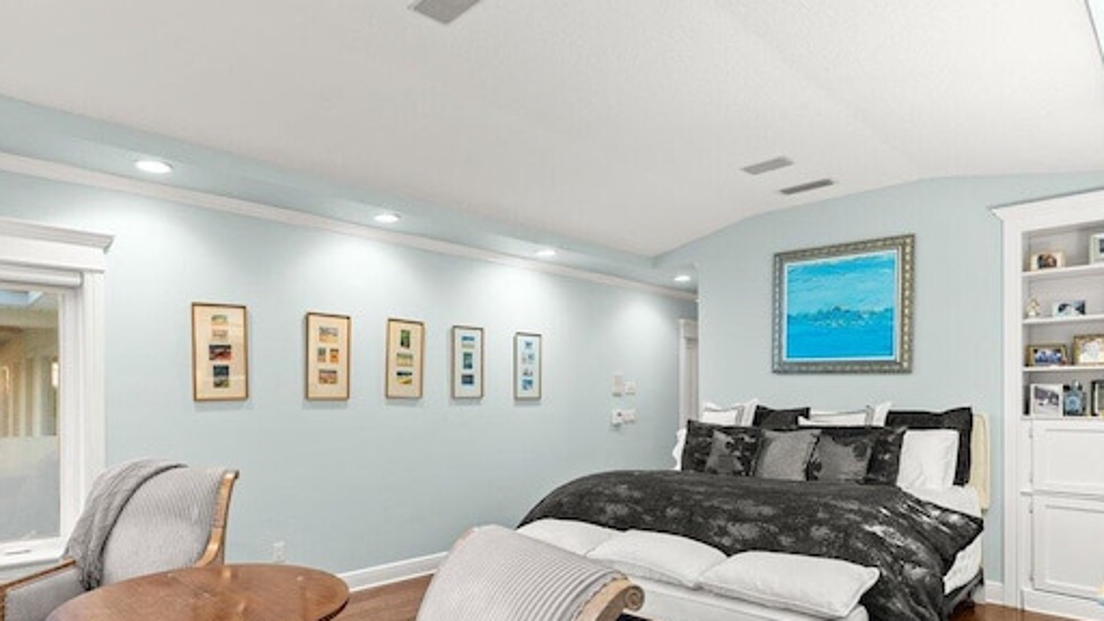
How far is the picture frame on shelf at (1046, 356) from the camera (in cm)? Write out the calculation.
Opposite edges: (1025, 355), (1069, 355)
Physical size: about 26.8 cm
Size in pixels = 1069 - 1025 = 44 px
Focal length: about 680 px
Distance = focal length * physical size / size in pixels = 680 * 26.8 / 44 = 414.2 cm
